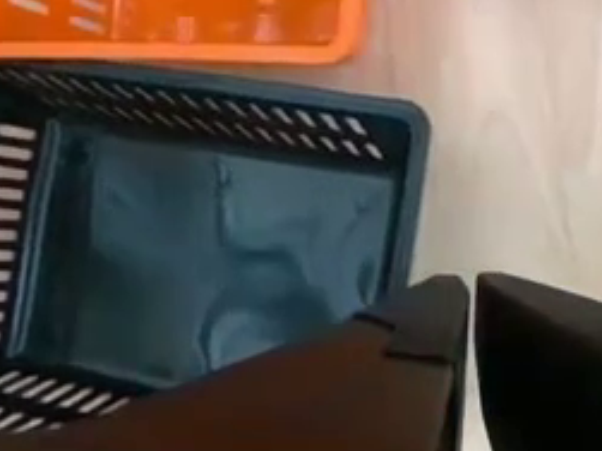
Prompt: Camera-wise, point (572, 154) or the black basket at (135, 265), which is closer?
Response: point (572, 154)

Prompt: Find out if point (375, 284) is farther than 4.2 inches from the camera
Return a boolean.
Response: true

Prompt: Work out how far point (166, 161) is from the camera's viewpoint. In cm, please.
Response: Somewhere near 27.4 centimetres.

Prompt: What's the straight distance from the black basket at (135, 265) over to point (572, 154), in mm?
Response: Best guess: 151 millimetres.

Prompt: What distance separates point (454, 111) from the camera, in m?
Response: Somewhere near 0.249 metres.

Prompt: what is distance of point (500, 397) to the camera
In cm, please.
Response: Approximately 8.4 centimetres.

